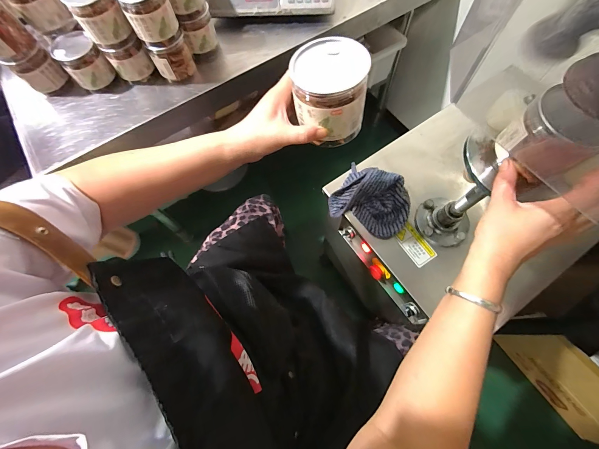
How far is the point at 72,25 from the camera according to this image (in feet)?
1.933

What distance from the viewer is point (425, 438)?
25.5 centimetres

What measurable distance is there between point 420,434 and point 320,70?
37.9 centimetres

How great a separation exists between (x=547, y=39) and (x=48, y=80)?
871 millimetres

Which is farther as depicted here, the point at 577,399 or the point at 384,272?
the point at 577,399

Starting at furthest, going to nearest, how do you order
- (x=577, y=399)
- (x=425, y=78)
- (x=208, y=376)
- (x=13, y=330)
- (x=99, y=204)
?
1. (x=425, y=78)
2. (x=577, y=399)
3. (x=99, y=204)
4. (x=208, y=376)
5. (x=13, y=330)

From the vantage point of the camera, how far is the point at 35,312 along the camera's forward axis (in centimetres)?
21.8

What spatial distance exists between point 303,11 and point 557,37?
57.4 centimetres

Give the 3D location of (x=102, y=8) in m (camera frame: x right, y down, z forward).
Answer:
(-0.352, -0.386, 0.497)

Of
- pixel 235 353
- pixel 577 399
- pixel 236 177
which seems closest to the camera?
pixel 235 353

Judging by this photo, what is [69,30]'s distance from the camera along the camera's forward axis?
0.591 meters

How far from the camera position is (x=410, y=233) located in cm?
58.7

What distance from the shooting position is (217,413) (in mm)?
235

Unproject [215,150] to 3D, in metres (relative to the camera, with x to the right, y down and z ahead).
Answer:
(-0.103, -0.091, 0.343)

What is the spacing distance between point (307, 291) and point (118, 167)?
0.419 meters

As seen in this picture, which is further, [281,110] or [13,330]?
[281,110]

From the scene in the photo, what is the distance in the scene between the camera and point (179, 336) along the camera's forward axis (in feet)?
0.888

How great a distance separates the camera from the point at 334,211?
2.009ft

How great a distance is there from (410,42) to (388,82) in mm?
195

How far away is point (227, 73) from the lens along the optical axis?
0.645 meters

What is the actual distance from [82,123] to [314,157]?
91.1 cm

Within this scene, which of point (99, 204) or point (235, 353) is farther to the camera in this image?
point (99, 204)

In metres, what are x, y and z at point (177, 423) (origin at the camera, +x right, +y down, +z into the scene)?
(-0.088, 0.143, 0.200)
